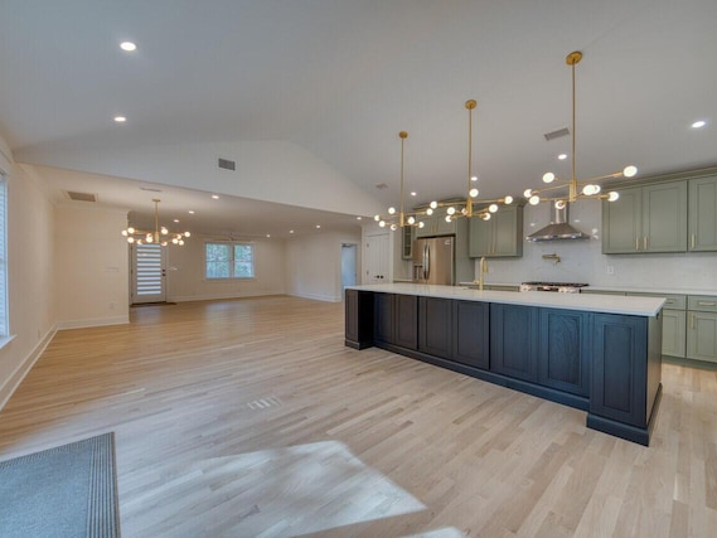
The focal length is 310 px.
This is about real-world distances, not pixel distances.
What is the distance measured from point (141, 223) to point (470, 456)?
9.60 meters

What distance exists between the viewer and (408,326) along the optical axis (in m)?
4.19

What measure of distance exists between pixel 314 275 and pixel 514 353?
8.37 meters

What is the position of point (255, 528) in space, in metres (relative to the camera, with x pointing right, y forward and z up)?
(-0.49, 1.44, -1.23)

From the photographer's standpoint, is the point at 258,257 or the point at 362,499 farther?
the point at 258,257

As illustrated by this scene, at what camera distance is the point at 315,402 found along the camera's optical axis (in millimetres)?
2791

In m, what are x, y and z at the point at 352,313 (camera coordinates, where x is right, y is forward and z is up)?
(-0.12, 4.67, -0.67)

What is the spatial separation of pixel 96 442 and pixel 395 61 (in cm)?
406

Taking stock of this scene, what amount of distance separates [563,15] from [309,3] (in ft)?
6.73

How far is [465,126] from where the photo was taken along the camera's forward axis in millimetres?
4389

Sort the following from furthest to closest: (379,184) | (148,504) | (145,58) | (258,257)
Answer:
(258,257) > (379,184) > (145,58) > (148,504)

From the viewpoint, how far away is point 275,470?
186 centimetres

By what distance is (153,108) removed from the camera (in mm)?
2886

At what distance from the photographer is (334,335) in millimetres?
5361

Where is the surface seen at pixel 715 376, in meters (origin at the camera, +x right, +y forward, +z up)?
(4.02, 3.79, -1.22)

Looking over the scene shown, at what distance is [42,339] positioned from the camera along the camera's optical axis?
4.29 meters

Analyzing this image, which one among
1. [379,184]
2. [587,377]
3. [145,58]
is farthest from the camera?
[379,184]

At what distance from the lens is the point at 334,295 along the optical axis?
33.1 feet

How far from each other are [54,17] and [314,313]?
22.0 ft

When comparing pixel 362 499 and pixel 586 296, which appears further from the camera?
pixel 586 296

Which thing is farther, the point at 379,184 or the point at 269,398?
the point at 379,184

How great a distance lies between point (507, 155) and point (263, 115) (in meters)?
3.54

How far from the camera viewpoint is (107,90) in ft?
7.84
